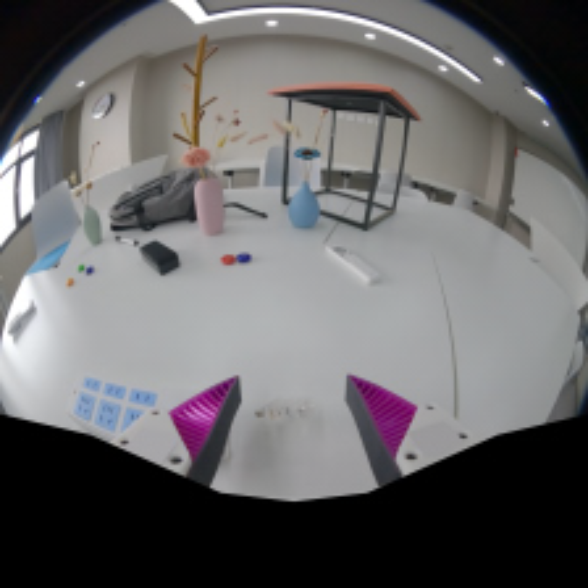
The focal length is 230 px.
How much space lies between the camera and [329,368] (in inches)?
11.09

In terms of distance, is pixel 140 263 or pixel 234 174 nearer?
pixel 140 263

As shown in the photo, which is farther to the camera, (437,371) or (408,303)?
(408,303)

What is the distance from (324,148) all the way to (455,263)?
7.965 ft

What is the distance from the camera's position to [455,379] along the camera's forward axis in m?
0.261

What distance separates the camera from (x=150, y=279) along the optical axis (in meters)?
0.417

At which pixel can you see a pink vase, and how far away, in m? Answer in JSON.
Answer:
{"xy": [208, 200], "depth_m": 0.531}

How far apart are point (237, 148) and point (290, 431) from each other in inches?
111.30

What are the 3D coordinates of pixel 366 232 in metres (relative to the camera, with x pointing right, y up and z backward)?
(0.218, 0.185, -0.658)

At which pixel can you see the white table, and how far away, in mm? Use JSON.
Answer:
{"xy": [316, 342], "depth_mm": 316}

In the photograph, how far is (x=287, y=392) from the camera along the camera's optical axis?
0.252m

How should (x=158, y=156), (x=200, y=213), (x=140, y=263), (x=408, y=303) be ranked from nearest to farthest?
(x=408, y=303) < (x=140, y=263) < (x=200, y=213) < (x=158, y=156)

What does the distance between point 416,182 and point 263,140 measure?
192.3 centimetres

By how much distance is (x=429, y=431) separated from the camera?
73 millimetres

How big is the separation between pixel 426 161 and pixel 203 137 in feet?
9.739

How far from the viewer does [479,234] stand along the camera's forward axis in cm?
85.8

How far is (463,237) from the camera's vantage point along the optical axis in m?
0.761

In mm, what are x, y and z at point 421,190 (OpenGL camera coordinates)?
(1845, 1496, -2720)

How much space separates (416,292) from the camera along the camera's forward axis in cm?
42.4
